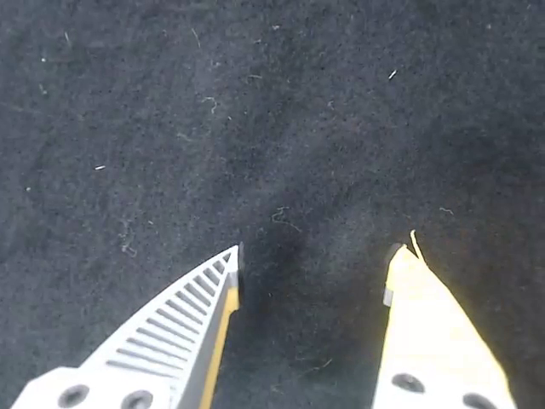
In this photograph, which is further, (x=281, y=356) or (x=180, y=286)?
(x=281, y=356)

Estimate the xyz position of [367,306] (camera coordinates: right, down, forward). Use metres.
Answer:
(0.037, 0.038, 0.136)

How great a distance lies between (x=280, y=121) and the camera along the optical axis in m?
0.14

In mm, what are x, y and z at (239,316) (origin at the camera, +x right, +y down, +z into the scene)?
(-8, 41, 136)

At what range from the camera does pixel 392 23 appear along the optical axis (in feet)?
0.47

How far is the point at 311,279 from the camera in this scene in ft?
0.45

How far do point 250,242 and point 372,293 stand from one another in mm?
46

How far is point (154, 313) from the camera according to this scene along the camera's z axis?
0.10 meters

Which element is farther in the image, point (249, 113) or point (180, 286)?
point (249, 113)

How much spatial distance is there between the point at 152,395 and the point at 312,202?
0.279 feet

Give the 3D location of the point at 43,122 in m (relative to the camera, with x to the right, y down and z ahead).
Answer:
(-0.081, -0.028, 0.143)

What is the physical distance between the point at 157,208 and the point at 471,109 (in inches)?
4.67

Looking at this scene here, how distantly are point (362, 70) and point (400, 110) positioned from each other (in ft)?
0.07

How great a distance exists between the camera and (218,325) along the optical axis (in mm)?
100

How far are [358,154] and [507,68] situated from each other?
6.3 centimetres

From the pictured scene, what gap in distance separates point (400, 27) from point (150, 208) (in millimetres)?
113

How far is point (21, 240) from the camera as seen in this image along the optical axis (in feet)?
0.46

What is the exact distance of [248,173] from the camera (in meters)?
0.14

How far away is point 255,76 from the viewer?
0.14m

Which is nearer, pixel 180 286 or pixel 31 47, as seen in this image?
pixel 180 286

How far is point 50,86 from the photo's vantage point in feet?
0.47
